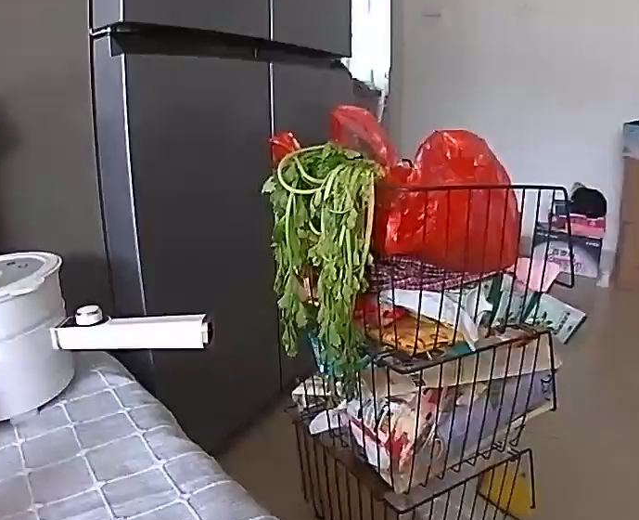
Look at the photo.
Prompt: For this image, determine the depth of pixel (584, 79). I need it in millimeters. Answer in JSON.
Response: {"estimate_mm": 2455}

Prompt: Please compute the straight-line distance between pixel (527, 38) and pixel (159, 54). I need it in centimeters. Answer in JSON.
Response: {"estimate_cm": 225.4}

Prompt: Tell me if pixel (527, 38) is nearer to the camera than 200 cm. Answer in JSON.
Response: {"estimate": false}

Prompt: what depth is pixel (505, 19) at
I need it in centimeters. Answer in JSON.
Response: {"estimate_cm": 257.9}

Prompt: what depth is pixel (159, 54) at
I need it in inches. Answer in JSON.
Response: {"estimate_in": 33.1}

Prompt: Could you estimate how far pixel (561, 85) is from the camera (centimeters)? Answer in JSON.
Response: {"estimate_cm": 252.2}

